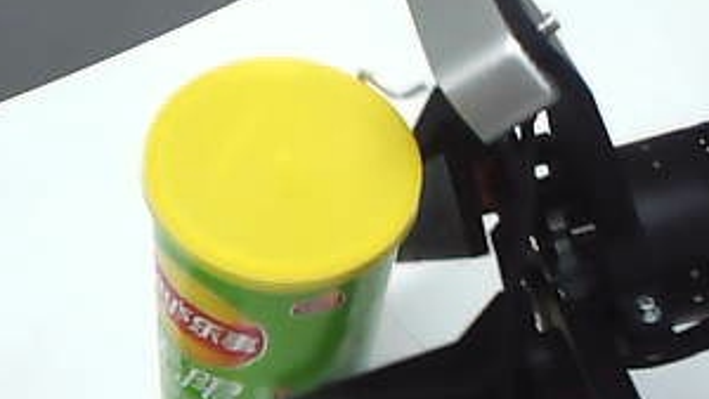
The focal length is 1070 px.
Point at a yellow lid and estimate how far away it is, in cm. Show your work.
Position in the image: (280, 164)
Endpoints: (145, 174), (419, 174)
Span in the image = 419 - 145 = 274 px
True span ≈ 6.8 cm
Distance = focal length · true span / span in the image = 1070 · 6.8 / 274 = 26.6 cm
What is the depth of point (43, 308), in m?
0.466
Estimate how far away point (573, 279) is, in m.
0.293
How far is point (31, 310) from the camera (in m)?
0.465
